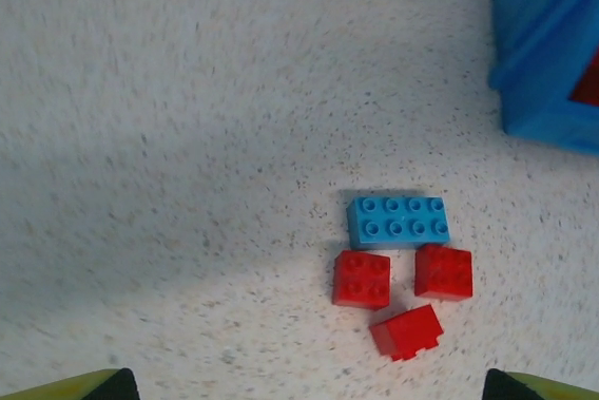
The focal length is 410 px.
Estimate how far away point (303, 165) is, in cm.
29.0
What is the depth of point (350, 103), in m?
0.313
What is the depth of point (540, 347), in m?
0.282
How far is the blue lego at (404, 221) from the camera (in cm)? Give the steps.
Real size ≈ 6.5 cm
Edges: (348, 224), (446, 220)
Size in the image = √((446 − 348)² + (224 − 220)²) = 98 px
Distance from the camera = focal length × real size ÷ size in the image = 410 × 6.5 ÷ 98 = 27.2 cm
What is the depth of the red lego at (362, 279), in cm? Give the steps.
Real size ≈ 3.4 cm
Edges: (360, 307), (364, 253)
Size in the image = √((364 − 360)² + (307 − 253)²) = 54 px
Distance from the camera = focal length × real size ÷ size in the image = 410 × 3.4 ÷ 54 = 25.8 cm
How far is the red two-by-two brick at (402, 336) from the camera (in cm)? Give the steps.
Real size ≈ 3.9 cm
Edges: (378, 347), (438, 322)
Size in the image = √((438 − 378)² + (347 − 322)²) = 65 px
Distance from the camera = focal length × real size ÷ size in the image = 410 × 3.9 ÷ 65 = 24.6 cm
